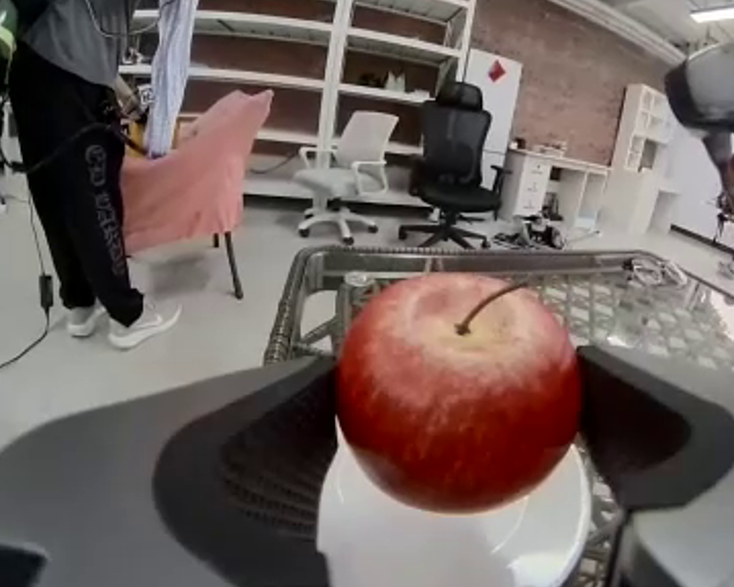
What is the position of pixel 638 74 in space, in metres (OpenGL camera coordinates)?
(3.178, 2.480, -2.117)

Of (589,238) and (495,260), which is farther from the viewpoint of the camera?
(589,238)

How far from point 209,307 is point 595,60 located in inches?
156.33

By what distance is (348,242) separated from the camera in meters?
1.719

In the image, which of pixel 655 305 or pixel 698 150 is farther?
pixel 698 150

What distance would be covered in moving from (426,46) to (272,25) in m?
1.044

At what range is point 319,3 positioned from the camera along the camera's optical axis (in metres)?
1.775

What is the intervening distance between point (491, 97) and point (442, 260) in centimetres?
217.4

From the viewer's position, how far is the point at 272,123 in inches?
88.50

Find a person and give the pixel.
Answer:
(82, 103)

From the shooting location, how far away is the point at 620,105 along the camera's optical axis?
2327mm

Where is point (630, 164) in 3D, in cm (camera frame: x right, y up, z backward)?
(305.4, 137.7, -253.8)

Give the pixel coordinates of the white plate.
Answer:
(452, 583)

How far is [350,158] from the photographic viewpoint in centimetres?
179.8

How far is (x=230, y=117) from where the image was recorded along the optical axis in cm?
92.0

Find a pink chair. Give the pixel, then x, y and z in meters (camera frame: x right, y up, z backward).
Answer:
(201, 170), at (-0.574, 0.380, -0.963)

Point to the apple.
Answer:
[456,387]

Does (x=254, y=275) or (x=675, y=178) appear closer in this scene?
(x=254, y=275)

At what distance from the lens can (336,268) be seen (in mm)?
365

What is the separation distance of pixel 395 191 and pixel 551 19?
239.6 centimetres

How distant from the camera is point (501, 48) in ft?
6.617
